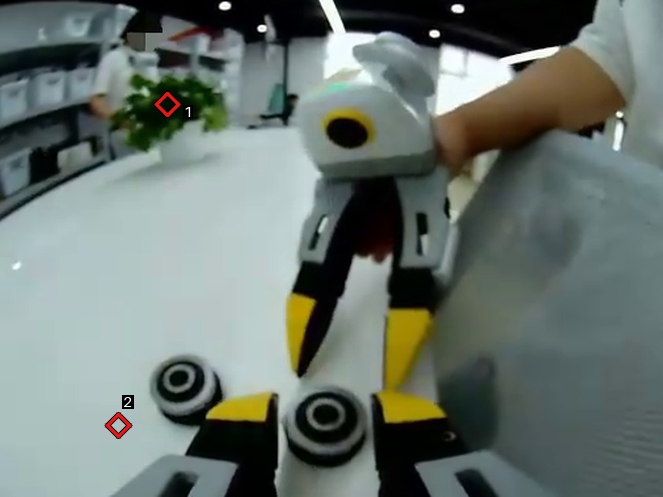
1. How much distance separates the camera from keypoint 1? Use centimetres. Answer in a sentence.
I'd say 56.7 centimetres.
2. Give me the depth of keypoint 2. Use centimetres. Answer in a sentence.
It's roughly 10.6 centimetres from the lens.
